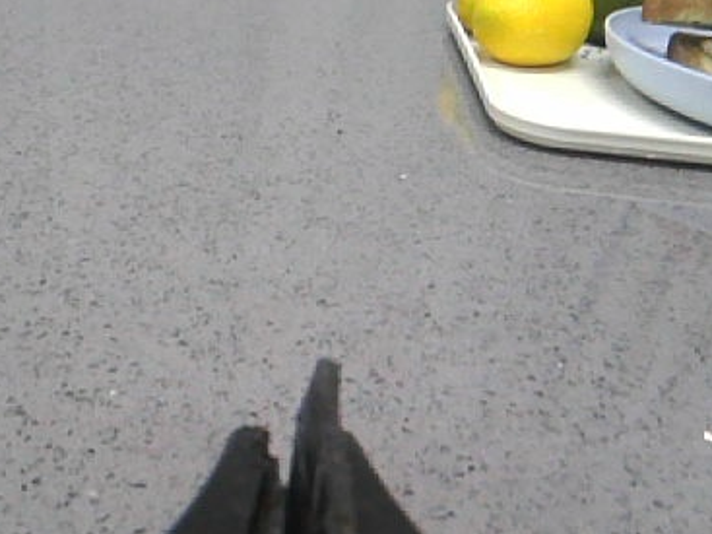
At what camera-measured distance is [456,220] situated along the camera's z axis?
0.371 m

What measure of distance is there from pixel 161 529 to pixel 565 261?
198mm

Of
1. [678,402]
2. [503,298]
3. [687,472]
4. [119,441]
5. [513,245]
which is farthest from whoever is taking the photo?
[513,245]

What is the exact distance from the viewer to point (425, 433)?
0.812 feet

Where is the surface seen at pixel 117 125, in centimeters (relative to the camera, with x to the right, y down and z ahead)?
(-10.6, -6.3, 41.9)

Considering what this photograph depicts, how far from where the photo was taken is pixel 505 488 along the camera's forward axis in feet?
0.764

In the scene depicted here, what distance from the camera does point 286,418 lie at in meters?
0.245

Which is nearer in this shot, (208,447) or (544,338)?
(208,447)

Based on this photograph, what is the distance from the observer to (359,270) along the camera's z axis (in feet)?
1.061

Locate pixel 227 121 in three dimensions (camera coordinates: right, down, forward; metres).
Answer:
(-0.060, -0.068, 0.441)

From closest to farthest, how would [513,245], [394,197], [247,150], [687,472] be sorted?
[687,472]
[513,245]
[394,197]
[247,150]

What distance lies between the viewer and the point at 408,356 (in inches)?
11.00

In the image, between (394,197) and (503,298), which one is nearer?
(503,298)

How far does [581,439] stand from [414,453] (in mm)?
47

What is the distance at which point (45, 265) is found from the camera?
11.80 inches

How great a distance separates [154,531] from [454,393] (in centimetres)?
9.8

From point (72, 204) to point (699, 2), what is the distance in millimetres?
364

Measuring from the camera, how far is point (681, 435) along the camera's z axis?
263mm

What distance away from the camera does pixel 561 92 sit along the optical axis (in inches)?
21.38

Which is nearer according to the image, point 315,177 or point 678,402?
point 678,402

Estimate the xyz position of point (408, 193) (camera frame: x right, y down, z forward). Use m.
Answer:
(0.021, -0.030, 0.388)

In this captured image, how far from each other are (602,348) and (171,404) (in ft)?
0.445

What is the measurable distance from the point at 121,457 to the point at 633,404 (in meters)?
0.143
